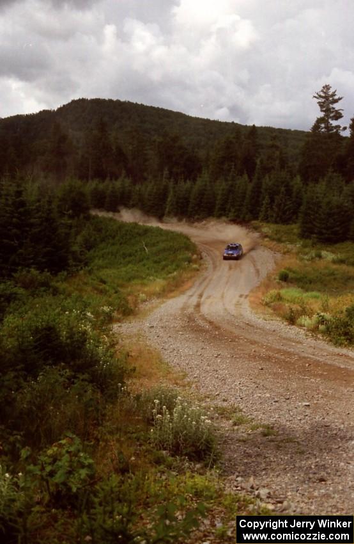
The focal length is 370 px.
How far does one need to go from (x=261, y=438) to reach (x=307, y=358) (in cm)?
578

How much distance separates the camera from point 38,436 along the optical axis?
17.0ft

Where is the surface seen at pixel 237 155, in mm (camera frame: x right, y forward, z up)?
(12942, 78688, 24993)

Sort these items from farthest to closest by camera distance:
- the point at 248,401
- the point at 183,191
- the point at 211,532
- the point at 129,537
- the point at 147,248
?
the point at 183,191 > the point at 147,248 > the point at 248,401 > the point at 211,532 > the point at 129,537

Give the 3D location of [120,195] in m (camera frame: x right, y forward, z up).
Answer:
(-11.06, 71.81, 14.94)

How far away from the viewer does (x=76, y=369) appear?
26.8 ft

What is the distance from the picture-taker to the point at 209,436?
5.86 meters

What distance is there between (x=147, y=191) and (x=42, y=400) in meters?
66.6

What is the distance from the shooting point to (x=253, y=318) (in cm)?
1788

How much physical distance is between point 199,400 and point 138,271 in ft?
86.6

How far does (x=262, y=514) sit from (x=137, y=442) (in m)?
2.20

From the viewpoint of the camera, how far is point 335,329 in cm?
1384

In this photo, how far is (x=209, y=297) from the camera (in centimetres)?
2431

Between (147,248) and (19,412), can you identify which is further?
(147,248)

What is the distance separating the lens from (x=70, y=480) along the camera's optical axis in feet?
13.0

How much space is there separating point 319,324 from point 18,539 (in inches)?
545

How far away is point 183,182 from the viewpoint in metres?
69.6

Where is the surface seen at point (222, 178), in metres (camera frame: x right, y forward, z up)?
(8.26, 66.38, 16.81)

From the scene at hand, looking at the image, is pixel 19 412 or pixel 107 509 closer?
pixel 107 509

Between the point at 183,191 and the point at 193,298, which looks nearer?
the point at 193,298

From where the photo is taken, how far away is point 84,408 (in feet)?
19.7

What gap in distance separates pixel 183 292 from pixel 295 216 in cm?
3324

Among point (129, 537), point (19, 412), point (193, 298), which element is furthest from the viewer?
point (193, 298)
